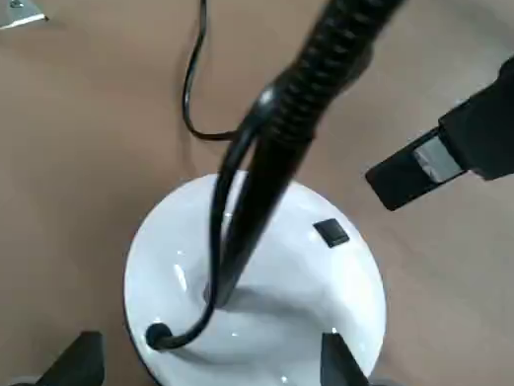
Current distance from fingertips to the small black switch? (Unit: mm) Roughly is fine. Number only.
101
